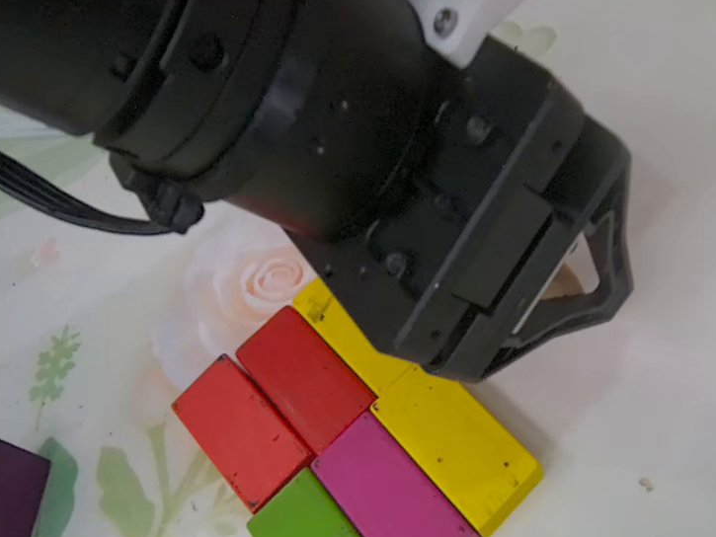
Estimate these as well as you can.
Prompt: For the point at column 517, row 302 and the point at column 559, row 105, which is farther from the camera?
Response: The point at column 517, row 302

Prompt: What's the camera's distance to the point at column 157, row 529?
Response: 0.269 m

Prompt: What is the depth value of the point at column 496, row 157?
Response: 0.134 m

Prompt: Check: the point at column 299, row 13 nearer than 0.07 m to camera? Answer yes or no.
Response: No

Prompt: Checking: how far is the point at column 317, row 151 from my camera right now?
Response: 0.140 m

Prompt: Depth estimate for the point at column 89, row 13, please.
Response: 0.113 m

